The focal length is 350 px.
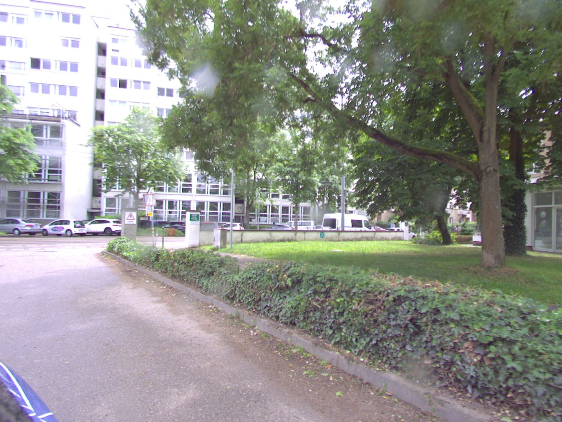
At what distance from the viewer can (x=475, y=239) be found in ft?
96.4

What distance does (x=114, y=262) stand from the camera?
1193cm

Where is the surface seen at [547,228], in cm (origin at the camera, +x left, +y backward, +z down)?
(-1609, -2054, 105)

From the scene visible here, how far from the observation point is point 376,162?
46.2 feet

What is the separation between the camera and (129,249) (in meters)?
12.4

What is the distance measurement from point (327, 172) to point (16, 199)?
3646 centimetres

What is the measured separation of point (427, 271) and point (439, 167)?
4.85 meters

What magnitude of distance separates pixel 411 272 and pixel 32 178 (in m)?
42.7

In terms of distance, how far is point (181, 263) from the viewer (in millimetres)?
7490

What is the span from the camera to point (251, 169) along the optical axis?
557 inches

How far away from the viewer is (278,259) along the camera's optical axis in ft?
39.8

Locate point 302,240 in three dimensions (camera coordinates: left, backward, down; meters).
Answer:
(-1.41, -22.14, 1.79)

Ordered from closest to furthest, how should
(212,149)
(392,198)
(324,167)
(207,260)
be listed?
(207,260), (212,149), (392,198), (324,167)

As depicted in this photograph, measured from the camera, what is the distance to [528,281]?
732 centimetres

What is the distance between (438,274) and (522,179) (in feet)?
20.3

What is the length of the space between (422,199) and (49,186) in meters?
39.1

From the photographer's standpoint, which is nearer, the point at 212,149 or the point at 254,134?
the point at 254,134

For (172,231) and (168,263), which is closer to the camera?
(168,263)

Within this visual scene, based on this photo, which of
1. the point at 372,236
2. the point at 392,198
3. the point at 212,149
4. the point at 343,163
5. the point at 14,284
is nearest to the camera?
the point at 14,284

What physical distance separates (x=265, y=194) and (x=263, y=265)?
44.3 meters

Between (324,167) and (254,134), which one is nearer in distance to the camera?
(254,134)

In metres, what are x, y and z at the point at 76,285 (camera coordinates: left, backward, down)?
(4.55, -8.06, 1.62)

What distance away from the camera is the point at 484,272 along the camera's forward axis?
7.93 meters
